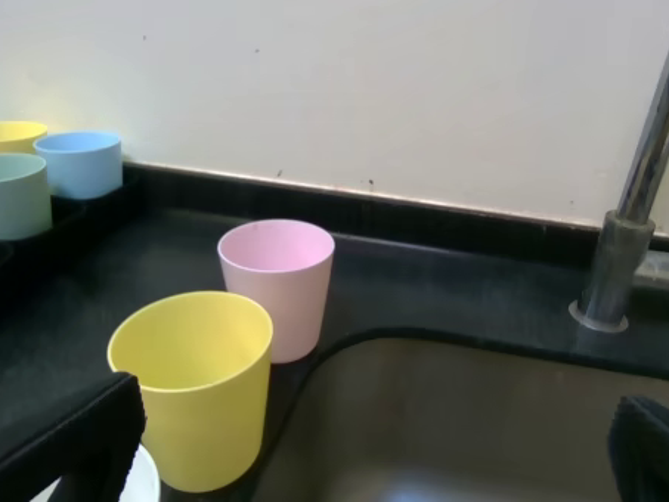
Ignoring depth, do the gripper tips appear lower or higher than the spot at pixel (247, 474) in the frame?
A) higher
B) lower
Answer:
A)
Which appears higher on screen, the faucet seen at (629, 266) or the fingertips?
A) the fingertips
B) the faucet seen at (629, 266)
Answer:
B)
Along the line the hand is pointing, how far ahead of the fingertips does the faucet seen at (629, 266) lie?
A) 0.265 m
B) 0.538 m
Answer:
A)
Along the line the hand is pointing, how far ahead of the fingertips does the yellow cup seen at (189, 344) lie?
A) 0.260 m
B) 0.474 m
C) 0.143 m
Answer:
C)
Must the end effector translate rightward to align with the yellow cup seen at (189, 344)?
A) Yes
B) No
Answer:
B)
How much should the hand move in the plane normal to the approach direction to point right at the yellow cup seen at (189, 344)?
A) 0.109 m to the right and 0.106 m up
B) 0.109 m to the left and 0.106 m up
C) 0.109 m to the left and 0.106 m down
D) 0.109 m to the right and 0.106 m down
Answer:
C)
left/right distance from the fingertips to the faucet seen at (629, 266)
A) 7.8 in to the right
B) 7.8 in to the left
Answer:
A)
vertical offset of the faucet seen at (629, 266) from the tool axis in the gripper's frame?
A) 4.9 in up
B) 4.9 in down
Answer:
B)
